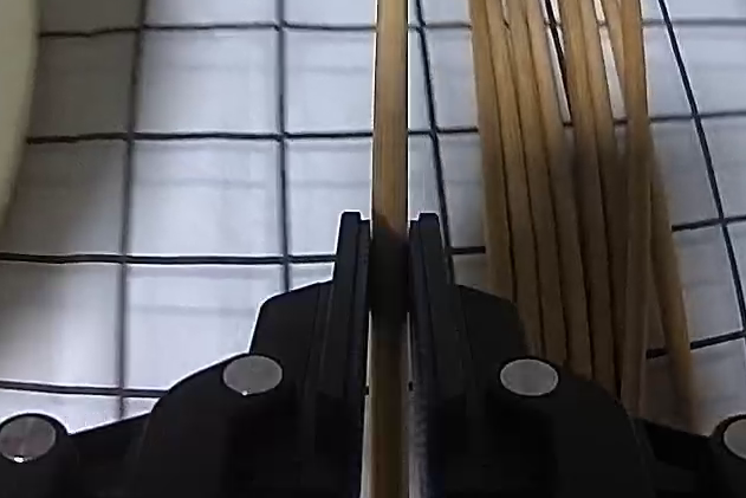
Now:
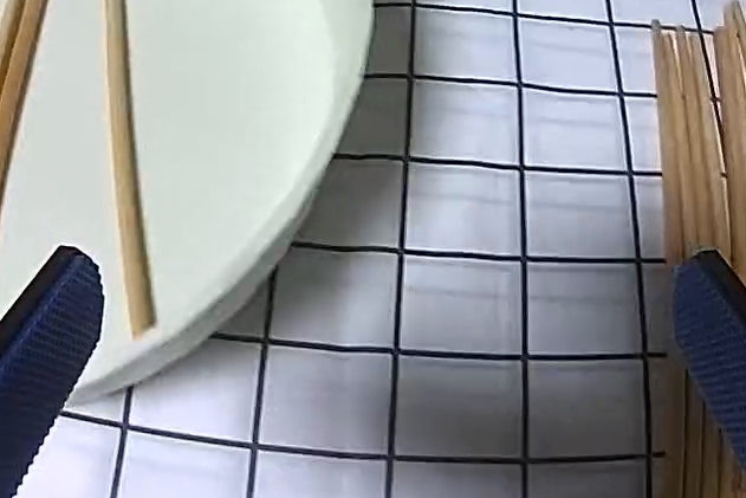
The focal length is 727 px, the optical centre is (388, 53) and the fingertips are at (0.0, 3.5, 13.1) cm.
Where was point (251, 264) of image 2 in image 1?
out of view
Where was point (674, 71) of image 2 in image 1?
out of view
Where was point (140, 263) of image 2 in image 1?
out of view
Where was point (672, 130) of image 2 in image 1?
[491, 69]
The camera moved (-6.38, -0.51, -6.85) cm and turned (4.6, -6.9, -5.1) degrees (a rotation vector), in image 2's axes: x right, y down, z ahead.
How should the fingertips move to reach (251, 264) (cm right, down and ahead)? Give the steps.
In image 1: out of view, so can't triangulate
Estimated depth ≈ 18.1 cm
Right of the camera ≈ -3.6 cm
Down from the camera ≈ 5.5 cm
Offset = (right, down, depth) - fingertips = (-3.6, 5.5, 18.1) - (0.0, 3.5, 13.1) = (-3.6, 2.0, 5.0) cm
Between the fingers? no
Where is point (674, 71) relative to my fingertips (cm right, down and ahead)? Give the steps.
In image 1: out of view, so can't triangulate
Estimated depth ≈ 31.7 cm
Right of the camera ≈ 13.2 cm
Down from the camera ≈ 0.9 cm
Offset = (right, down, depth) - fingertips = (13.2, 0.9, 31.7) - (0.0, 3.5, 13.1) = (13.2, -2.6, 18.6) cm
Between the fingers? no
